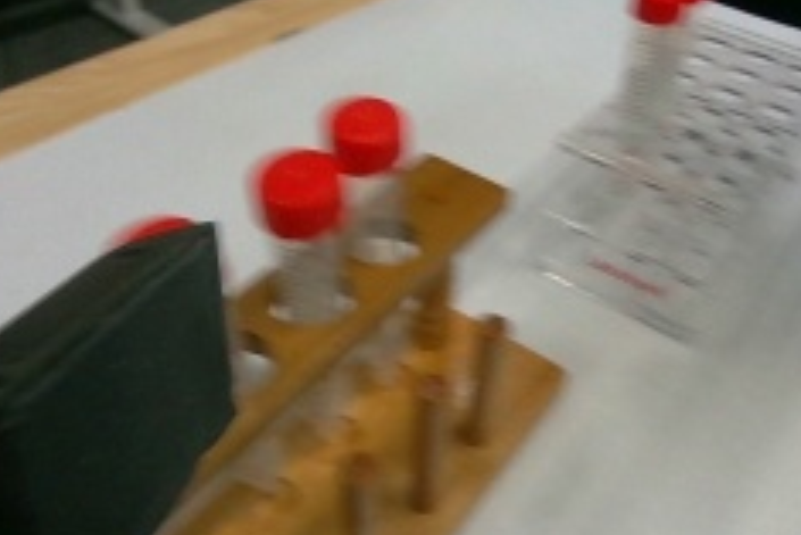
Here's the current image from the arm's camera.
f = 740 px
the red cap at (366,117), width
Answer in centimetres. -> The red cap at (366,117): about 1.8 cm.
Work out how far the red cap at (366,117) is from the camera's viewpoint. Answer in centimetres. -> Roughly 18.6 cm.
